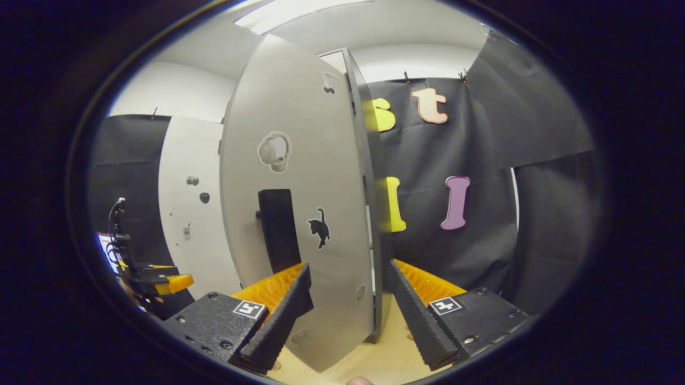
Operator: Report the depth value at the surface at 365,155. Round it.
Robot: 31 cm
Operator: Which sits closer to the camera, the surface at 358,145 or the surface at 405,225, in this frame?
Robot: The surface at 358,145
Operator: Which is closer to the camera if you compare the surface at 375,268 and the surface at 398,136?
Robot: The surface at 375,268
